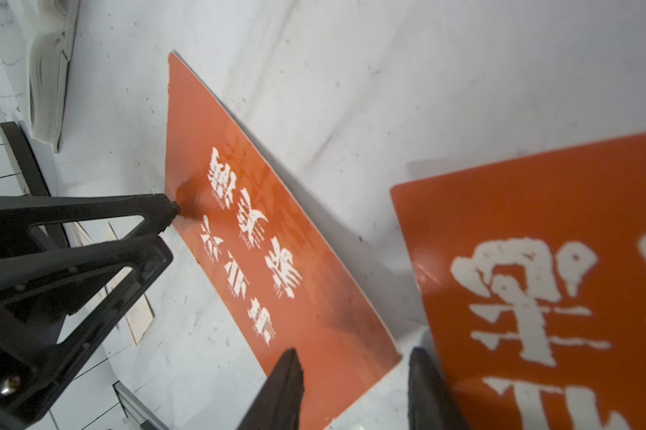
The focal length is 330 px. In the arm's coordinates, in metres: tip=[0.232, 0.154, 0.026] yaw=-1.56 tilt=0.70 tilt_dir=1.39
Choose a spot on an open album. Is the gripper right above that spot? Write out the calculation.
Open album: at (51, 38)
Where the gripper would land: (380, 338)
Offset right in the picture ≈ -0.253 m
Offset up in the picture ≈ 0.089 m
Picture right, in the arm's axes = (cos(yaw), sin(yaw)) = (cos(-1.56), sin(-1.56)) = (0.011, -1.000)
Picture up, in the arm's axes = (-sin(yaw), cos(yaw)) = (1.000, 0.011)
Move = offset right * picture right + offset up * picture up = -0.253 * (0.011, -1.000) + 0.089 * (1.000, 0.011) = (0.086, 0.254) m
New position = tip + move = (0.232, 0.154) + (0.086, 0.254) = (0.318, 0.408) m
Length of the move = sqrt(0.086^2 + 0.254^2) = 0.268 m
Lined up (within 0.02 m)? 0.268 >= 0.02, so no
